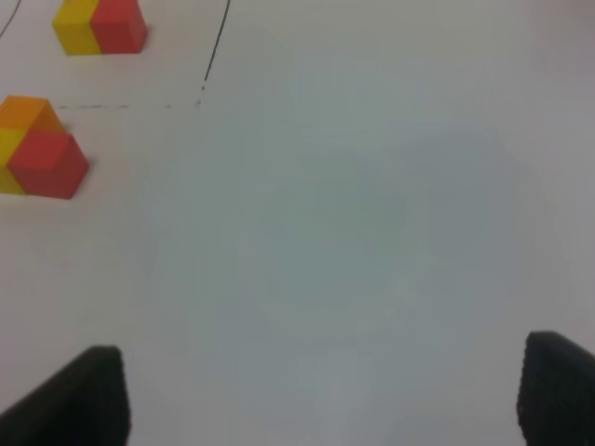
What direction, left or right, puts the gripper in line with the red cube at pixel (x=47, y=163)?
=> Left.
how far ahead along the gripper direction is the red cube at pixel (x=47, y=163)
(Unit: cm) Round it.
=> 33 centimeters.
